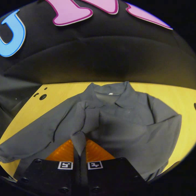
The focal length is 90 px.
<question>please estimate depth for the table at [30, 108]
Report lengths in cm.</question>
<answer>About 40.2 centimetres.</answer>
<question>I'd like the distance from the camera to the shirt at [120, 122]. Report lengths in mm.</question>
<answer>Close to 248 millimetres.</answer>
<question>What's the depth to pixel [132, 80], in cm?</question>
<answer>Around 37.1 centimetres.</answer>
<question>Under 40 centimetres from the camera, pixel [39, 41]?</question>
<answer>yes</answer>
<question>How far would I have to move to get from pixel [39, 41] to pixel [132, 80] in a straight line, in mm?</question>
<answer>I'd say 415 millimetres.</answer>
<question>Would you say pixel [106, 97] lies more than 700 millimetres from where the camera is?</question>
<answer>no</answer>
